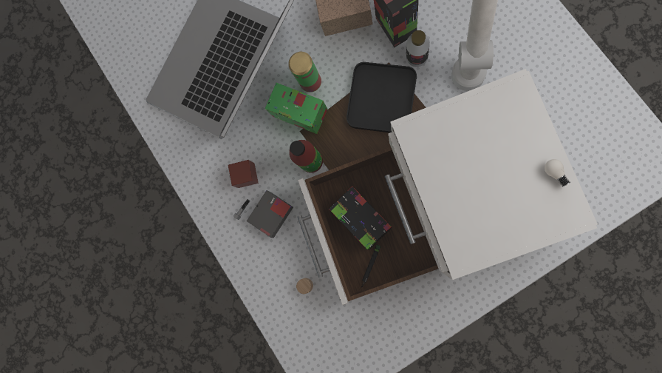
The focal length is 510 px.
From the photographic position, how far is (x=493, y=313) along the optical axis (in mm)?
1774

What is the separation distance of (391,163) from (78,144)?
1472 millimetres

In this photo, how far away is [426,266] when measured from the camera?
1.137 meters

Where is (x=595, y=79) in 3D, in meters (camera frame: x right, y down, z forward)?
(0.592, -0.239, 1.148)

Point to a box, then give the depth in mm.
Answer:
(296, 108), 1159 mm

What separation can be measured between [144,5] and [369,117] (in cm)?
66.2

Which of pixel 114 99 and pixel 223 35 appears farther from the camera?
pixel 114 99

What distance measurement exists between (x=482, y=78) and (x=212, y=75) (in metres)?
0.644

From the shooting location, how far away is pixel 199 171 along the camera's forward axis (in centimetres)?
125.5

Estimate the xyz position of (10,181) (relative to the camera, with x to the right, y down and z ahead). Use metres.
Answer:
(-1.311, -0.020, 2.096)

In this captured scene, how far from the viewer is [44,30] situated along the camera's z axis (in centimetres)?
215.6

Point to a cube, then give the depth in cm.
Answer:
(243,174), 118.5 cm

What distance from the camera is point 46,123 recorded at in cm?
210.4

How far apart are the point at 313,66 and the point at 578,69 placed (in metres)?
0.598

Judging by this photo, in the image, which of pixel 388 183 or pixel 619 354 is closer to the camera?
pixel 388 183

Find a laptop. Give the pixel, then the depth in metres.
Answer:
(214, 63), 1.268 metres

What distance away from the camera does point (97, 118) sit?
2.075 metres

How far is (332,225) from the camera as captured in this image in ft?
3.862

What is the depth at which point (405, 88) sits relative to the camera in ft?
3.943
